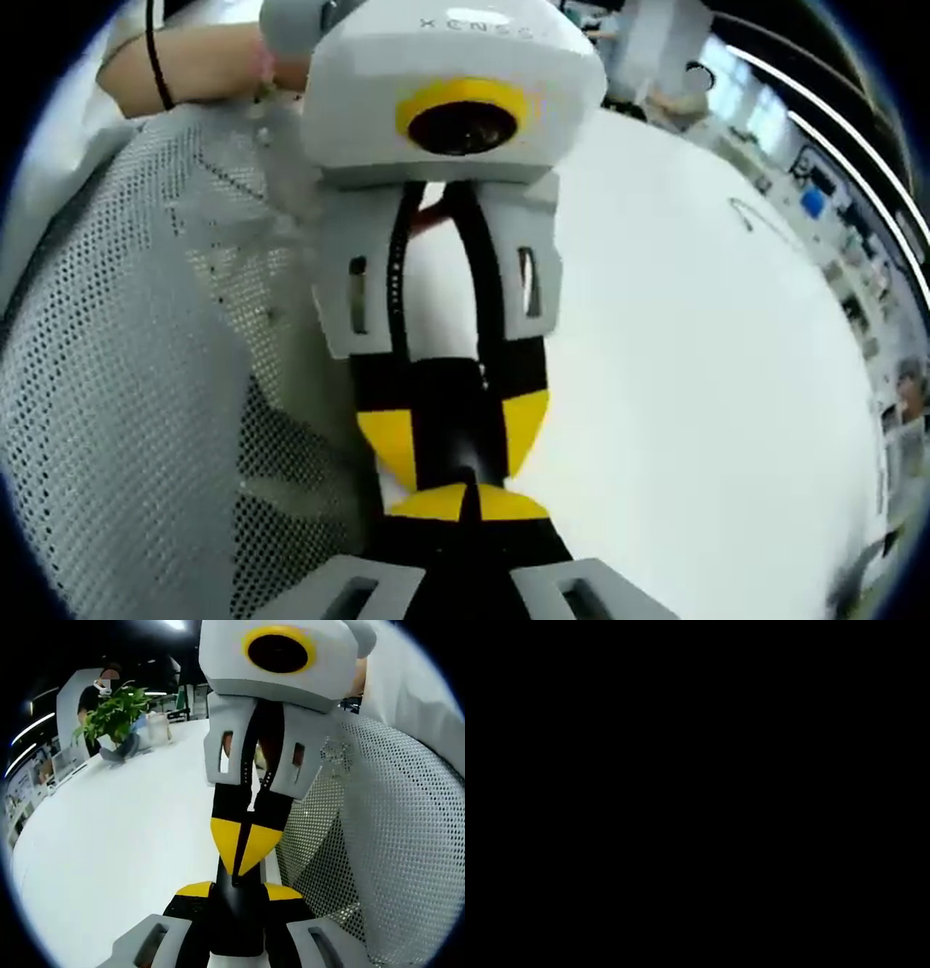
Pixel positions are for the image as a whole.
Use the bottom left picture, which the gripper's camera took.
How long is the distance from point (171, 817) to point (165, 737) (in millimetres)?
472

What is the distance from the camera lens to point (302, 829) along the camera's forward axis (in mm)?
176

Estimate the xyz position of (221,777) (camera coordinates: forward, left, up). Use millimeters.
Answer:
(93, 12, 18)

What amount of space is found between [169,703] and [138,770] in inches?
237.80

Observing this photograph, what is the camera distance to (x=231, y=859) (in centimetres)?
10.7

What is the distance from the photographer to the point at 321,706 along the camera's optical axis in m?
0.065

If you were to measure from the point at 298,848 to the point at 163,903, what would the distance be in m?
0.157

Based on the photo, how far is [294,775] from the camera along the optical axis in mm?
89

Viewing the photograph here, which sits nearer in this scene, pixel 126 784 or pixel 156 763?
pixel 126 784

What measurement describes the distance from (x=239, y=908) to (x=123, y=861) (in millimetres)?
146

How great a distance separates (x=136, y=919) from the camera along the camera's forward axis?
0.287 ft

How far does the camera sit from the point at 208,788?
0.258 meters

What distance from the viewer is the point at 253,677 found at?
0.055 m

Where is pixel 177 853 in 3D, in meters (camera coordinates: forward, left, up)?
(0.153, 0.070, -0.051)

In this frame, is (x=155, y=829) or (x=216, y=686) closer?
(x=216, y=686)

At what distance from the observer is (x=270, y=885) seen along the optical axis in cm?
9.4

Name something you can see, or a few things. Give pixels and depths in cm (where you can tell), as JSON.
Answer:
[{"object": "remote control", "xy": [236, 908], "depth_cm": 9.1}, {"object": "person", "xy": [97, 693]}, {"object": "white table", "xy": [109, 838], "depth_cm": 16.1}, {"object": "leafy potted plant", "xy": [113, 714]}]
